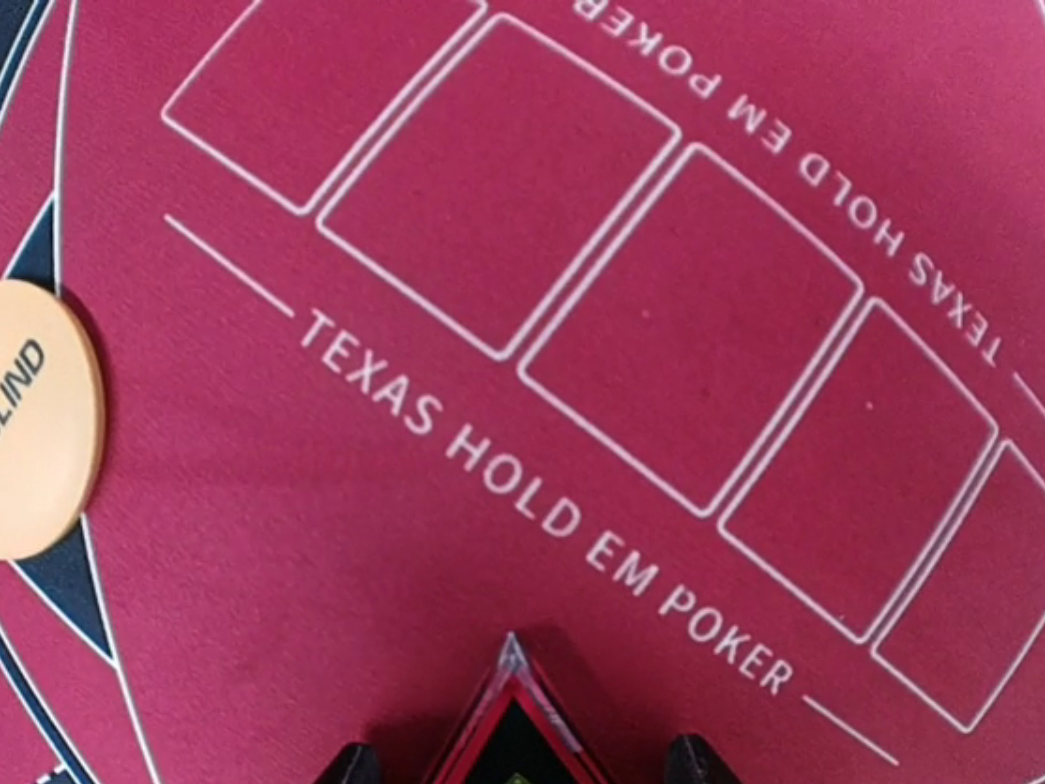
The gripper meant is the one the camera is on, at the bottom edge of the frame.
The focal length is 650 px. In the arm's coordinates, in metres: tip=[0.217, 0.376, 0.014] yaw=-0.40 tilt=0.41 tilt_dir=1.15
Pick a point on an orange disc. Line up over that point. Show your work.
Orange disc: at (17, 383)
Spot straight below the gripper: (524, 773)
Offset right in the image ~ -0.085 m
Offset up in the image ~ 0.064 m
Image right, in the arm's axes = (cos(yaw), sin(yaw)) = (cos(-0.40), sin(-0.40)) = (0.921, -0.389)
Image up, in the arm's axes = (-sin(yaw), cos(yaw)) = (0.389, 0.921)
Move = offset right * image right + offset up * image up = -0.085 * (0.921, -0.389) + 0.064 * (0.389, 0.921) = (-0.053, 0.092) m
Goal = tip + move = (0.217, 0.376) + (-0.053, 0.092) = (0.164, 0.468) m
Length of the move = sqrt((-0.053)**2 + 0.092**2) = 0.106 m
Lined up before the move (within 0.02 m)? 0.106 >= 0.02, so no
